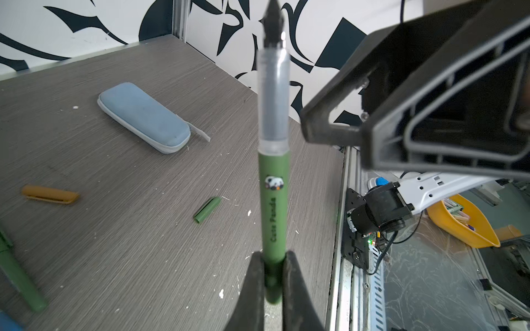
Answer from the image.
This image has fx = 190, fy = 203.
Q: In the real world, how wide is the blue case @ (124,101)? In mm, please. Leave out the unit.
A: 78
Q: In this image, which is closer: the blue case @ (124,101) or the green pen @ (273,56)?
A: green pen
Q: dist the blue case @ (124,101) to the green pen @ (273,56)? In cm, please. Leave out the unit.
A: 42.8
